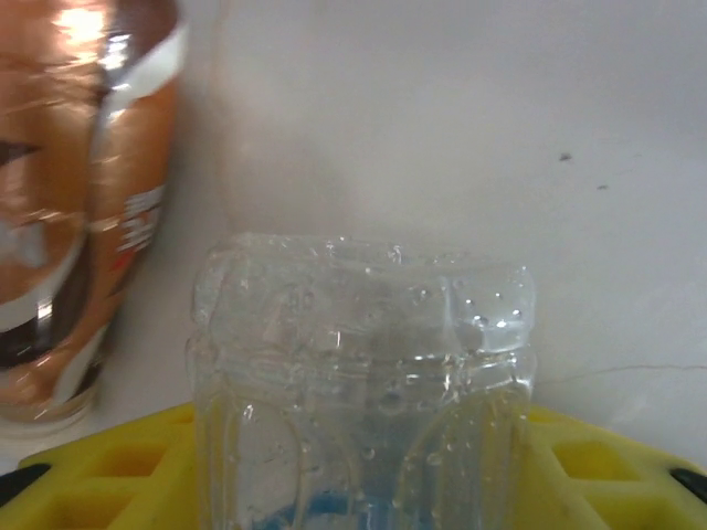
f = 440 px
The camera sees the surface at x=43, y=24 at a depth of 9.0 centimeters.
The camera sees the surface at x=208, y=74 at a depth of 14.0 centimeters.
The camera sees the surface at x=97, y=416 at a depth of 17.8 centimeters.
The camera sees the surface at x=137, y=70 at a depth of 10.8 centimeters.
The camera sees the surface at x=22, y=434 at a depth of 14.9 centimeters.
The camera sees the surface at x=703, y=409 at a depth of 10.5 centimeters.
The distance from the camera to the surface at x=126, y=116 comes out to 11.1 centimeters.
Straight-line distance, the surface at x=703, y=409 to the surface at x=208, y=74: 16.8 centimeters.
